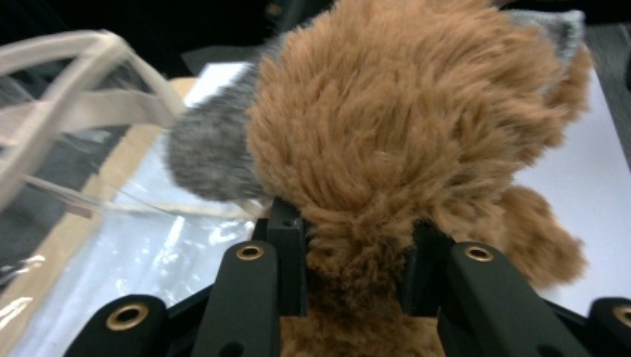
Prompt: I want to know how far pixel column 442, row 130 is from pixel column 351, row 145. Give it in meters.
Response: About 0.022 m apart.

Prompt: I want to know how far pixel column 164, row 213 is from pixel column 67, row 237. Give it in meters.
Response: About 0.105 m apart.

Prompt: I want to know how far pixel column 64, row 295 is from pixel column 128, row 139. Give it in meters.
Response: About 0.211 m apart.

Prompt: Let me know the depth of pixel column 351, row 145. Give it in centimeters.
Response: 8.1 cm from the camera.

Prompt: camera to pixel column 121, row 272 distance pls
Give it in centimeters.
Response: Approximately 31.6 cm.

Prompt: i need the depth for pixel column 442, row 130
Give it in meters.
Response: I'd estimate 0.077 m.

